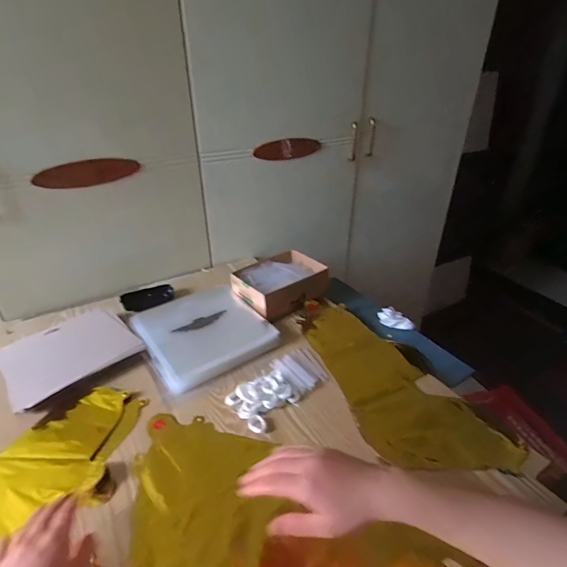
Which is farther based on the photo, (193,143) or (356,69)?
(356,69)

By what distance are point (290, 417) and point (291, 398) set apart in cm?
3.2

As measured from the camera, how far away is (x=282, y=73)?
1.08 m

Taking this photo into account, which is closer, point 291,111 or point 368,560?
point 368,560

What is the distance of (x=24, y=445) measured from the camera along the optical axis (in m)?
0.52

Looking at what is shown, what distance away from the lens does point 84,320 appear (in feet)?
2.36

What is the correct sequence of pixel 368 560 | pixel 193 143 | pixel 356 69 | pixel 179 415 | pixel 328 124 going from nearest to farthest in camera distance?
1. pixel 368 560
2. pixel 179 415
3. pixel 193 143
4. pixel 356 69
5. pixel 328 124

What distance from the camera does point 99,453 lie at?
0.50 metres

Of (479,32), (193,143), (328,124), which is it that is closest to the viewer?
(479,32)

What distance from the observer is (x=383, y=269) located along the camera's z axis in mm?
1319

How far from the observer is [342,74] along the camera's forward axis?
98.8 centimetres

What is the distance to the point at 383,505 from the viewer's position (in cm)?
33.7

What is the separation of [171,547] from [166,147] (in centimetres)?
76.1

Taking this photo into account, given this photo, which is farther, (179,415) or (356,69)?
(356,69)

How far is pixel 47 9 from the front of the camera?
69.3 centimetres

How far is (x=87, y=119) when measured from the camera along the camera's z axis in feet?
2.67

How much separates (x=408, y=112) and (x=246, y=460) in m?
0.95

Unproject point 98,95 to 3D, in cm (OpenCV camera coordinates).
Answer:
(-39.9, -40.7, 79.1)

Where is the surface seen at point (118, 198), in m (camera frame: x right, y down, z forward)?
(-0.386, -0.198, 0.855)

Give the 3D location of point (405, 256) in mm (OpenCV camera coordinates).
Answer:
(410, -92, 1229)

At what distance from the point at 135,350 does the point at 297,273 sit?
361mm

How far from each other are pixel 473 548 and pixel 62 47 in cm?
102.4

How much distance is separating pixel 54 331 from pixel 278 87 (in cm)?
90.8
